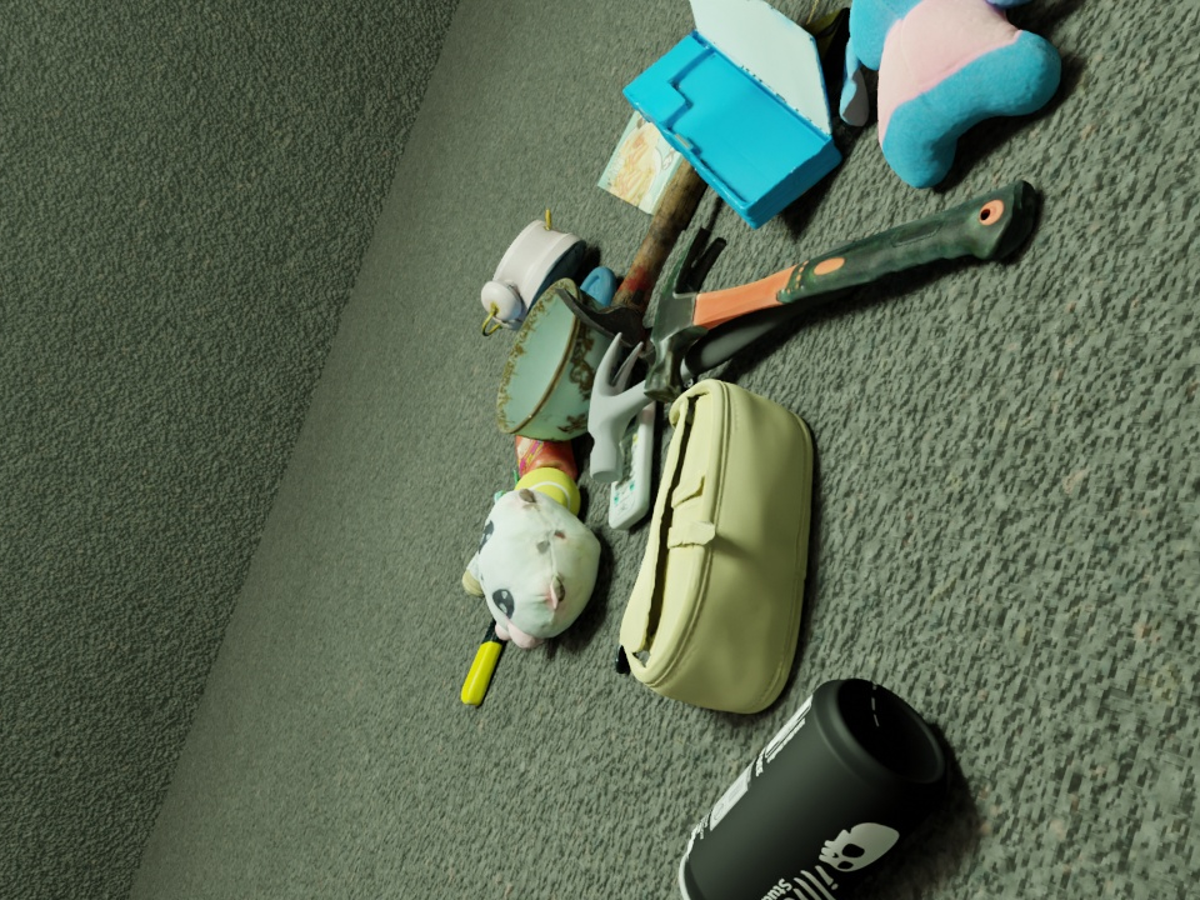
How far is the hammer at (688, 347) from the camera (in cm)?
91.1
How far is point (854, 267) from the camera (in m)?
0.772
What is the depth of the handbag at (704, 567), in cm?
79.6
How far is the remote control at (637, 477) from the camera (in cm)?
100.7
